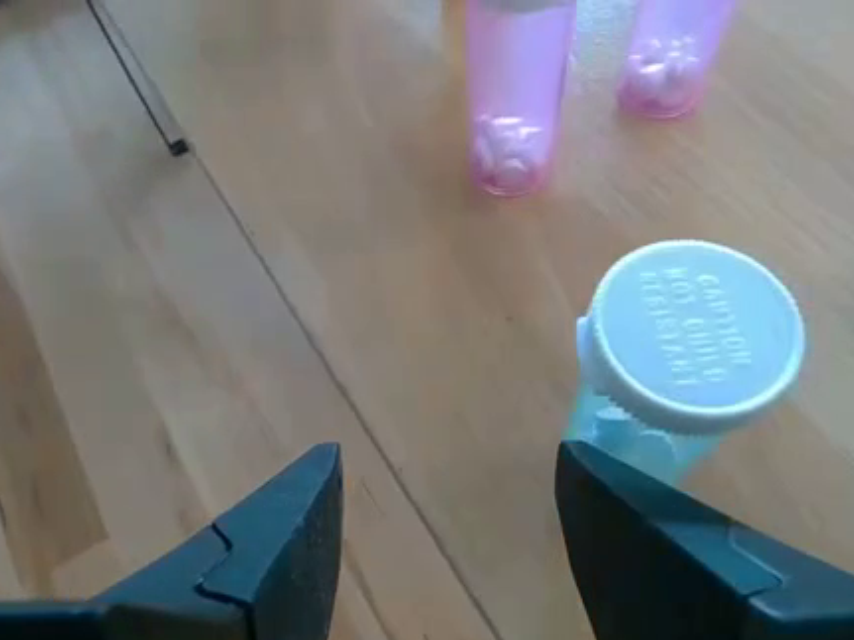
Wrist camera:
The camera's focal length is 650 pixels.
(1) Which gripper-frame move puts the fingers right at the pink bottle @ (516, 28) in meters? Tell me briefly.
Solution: 0.013 m right, 0.072 m up and 0.046 m forward, gripper frame.
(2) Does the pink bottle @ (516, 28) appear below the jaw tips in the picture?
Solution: No.
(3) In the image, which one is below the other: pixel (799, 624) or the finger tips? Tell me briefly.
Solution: Pixel (799, 624) appears below the finger tips in the image.
